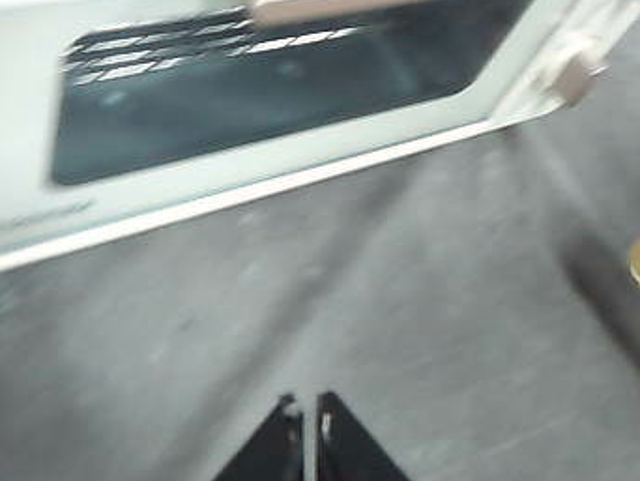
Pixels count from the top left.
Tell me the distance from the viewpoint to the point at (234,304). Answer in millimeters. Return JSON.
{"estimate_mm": 409}
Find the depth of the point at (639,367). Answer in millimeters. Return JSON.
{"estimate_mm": 471}
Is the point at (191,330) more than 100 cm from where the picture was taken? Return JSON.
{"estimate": false}
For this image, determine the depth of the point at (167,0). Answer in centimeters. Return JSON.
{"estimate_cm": 25.9}
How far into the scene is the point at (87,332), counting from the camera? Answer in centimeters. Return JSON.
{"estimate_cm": 37.7}
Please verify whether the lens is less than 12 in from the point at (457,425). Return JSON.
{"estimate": false}
